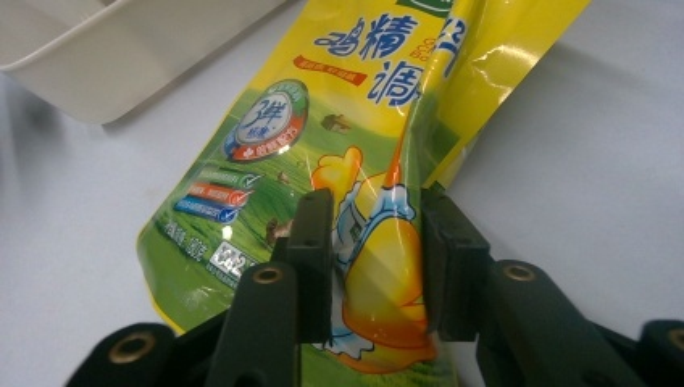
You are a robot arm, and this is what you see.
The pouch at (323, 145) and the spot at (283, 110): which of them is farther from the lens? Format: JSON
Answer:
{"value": "spot at (283, 110)"}
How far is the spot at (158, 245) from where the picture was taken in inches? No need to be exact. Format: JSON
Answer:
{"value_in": 5}
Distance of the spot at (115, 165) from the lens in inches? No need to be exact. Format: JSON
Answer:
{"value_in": 8}
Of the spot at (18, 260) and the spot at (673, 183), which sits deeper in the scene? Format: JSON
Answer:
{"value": "spot at (18, 260)"}
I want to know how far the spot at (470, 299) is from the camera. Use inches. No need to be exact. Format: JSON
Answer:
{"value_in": 3}
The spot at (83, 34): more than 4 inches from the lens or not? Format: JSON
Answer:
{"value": true}
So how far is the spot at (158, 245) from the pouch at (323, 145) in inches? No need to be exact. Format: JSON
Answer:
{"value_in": 3}
